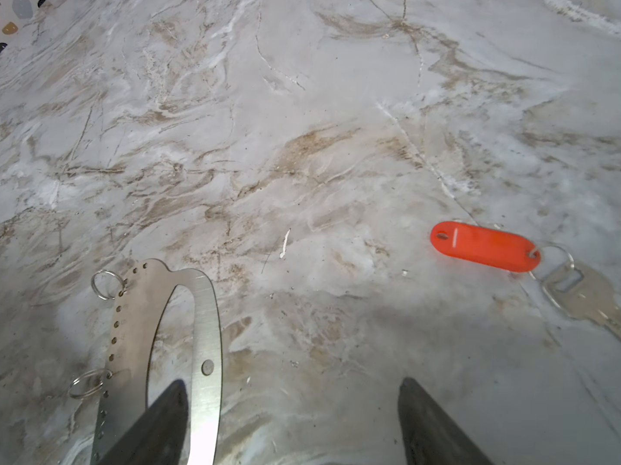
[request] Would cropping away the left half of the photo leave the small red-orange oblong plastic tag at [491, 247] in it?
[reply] yes
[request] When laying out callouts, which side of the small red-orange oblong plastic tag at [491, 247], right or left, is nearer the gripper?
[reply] left
